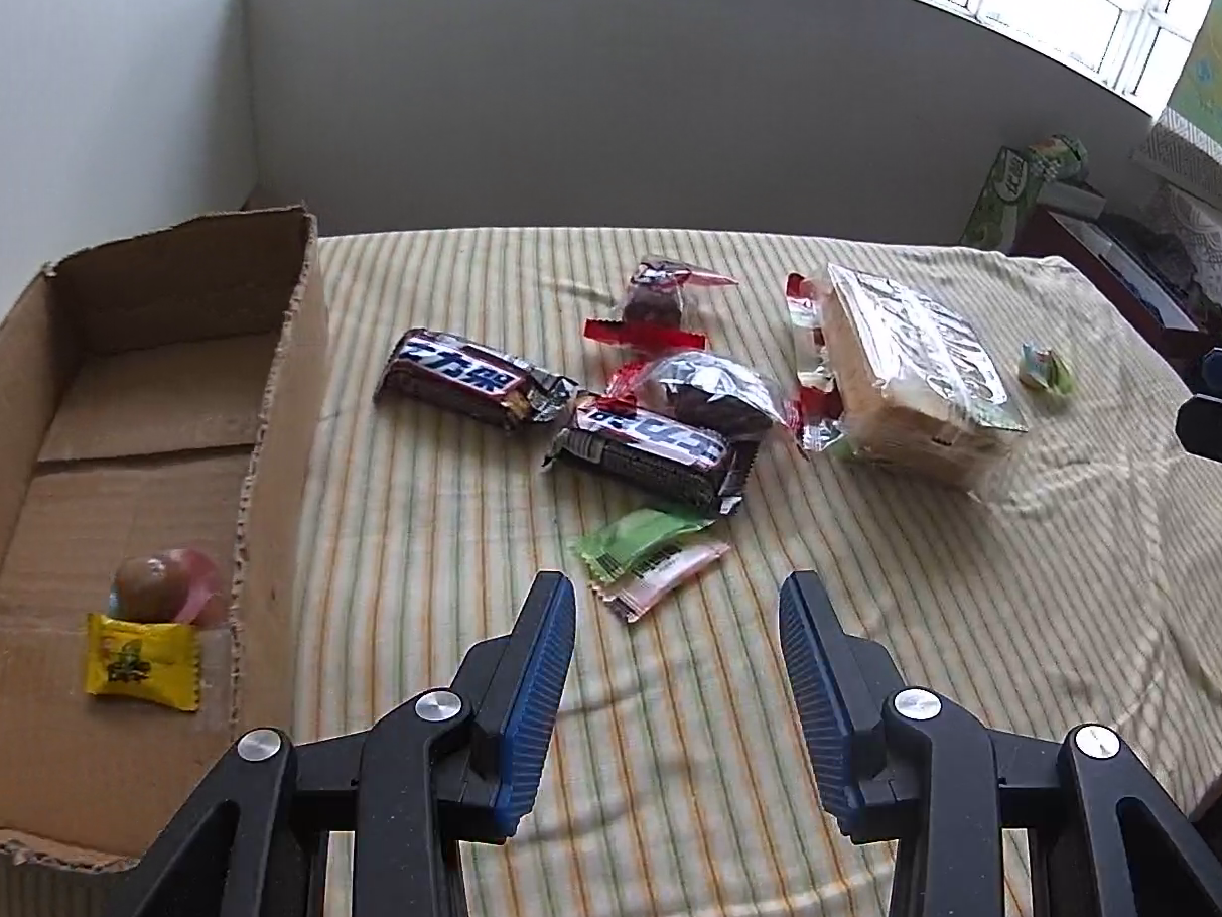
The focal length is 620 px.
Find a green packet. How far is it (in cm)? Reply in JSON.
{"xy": [614, 551], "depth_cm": 21.5}
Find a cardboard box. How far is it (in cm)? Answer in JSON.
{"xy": [176, 433], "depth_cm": 20.2}
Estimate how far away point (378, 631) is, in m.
0.176
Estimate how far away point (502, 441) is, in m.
0.245
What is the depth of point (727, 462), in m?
0.246
